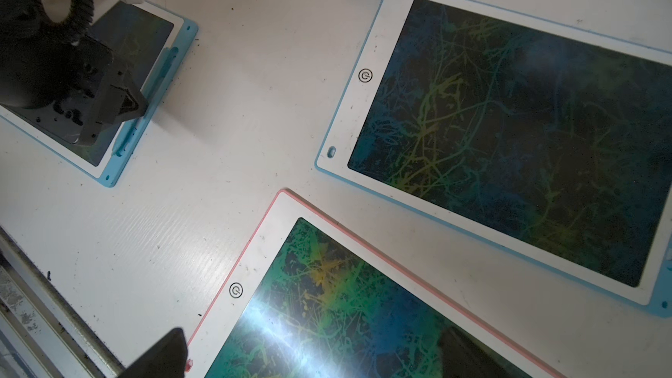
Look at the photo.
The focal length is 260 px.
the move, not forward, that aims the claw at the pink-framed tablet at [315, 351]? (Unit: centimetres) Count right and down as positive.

[+0.7, +11.4]

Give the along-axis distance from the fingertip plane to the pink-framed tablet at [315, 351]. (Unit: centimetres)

7.7

